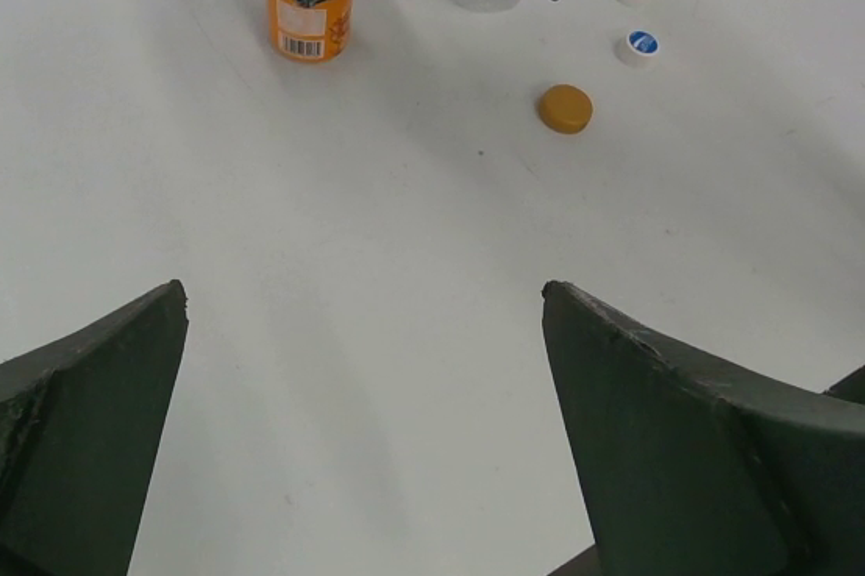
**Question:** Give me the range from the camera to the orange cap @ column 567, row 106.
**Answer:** 0.466 m.

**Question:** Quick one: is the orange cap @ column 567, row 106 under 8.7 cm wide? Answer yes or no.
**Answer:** Yes.

